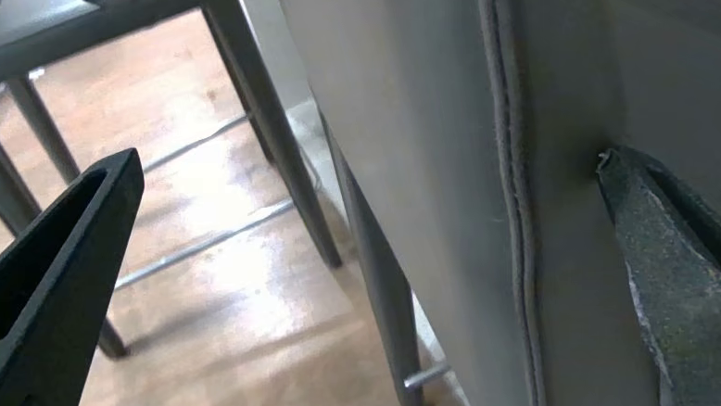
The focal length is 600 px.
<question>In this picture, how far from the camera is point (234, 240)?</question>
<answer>I'd estimate 115.8cm.</answer>
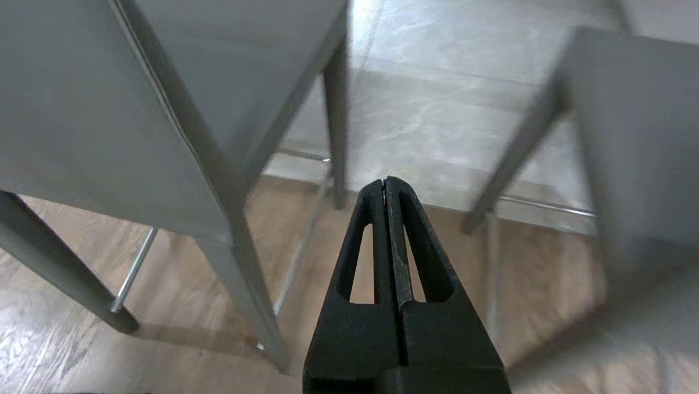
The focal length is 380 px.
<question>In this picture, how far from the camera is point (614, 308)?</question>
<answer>I'd estimate 29.9cm.</answer>
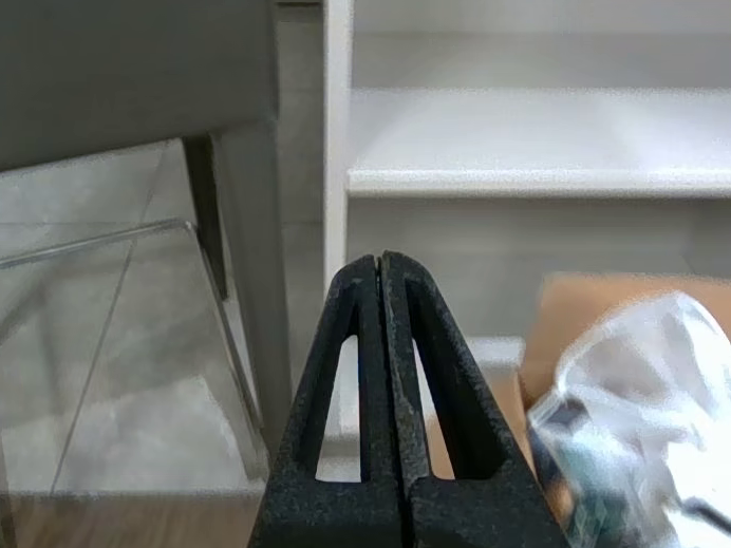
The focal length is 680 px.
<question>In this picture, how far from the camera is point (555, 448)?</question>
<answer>I'd estimate 62.6cm.</answer>
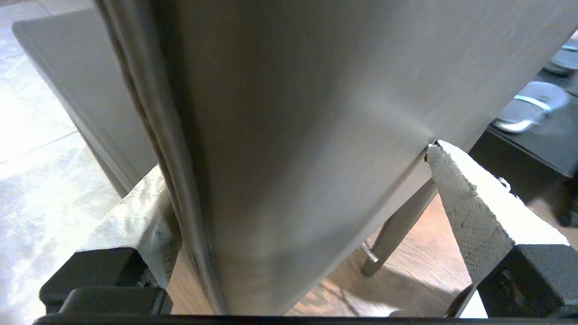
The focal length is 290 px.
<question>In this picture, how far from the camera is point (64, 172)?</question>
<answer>I'd estimate 89.7cm.</answer>
